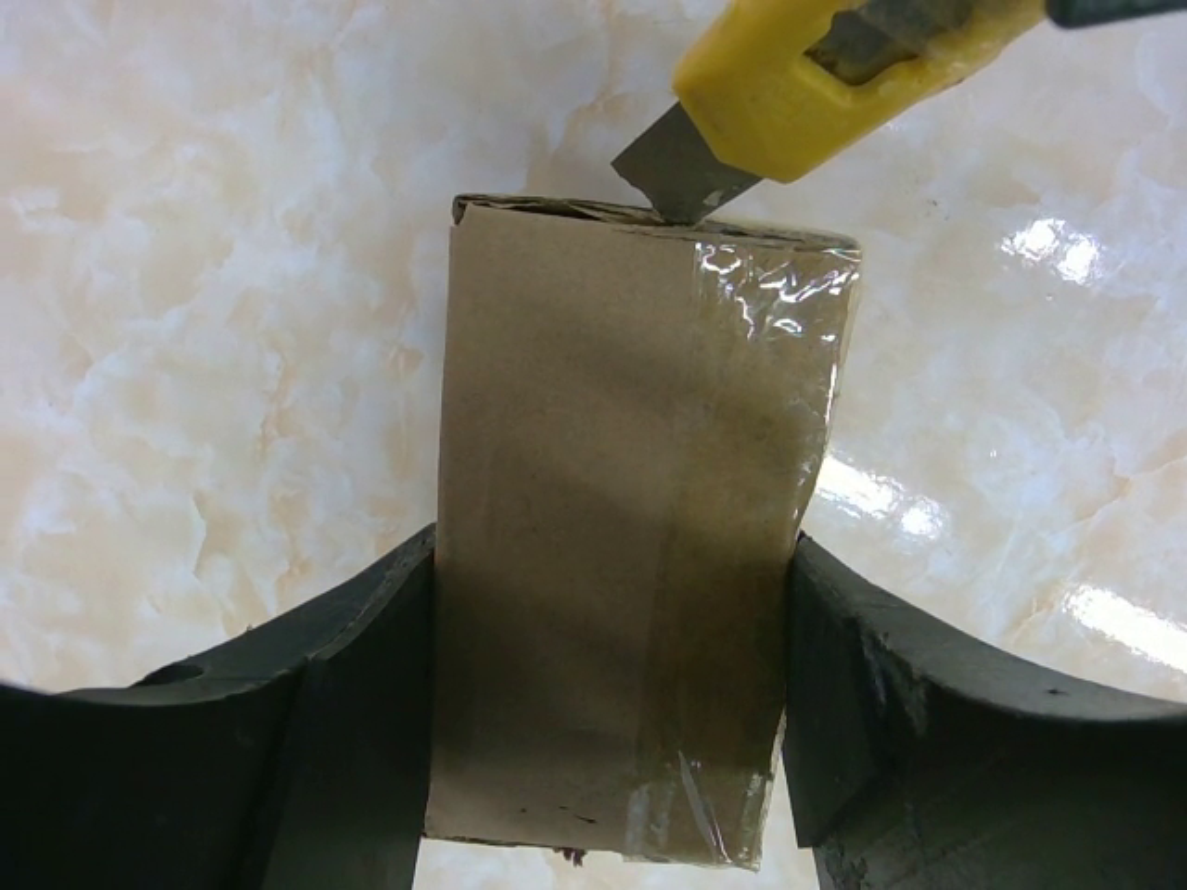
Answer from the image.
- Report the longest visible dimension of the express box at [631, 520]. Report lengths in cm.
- 10.7cm
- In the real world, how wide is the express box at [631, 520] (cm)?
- 5.7cm
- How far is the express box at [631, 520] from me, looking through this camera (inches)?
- 4.5in
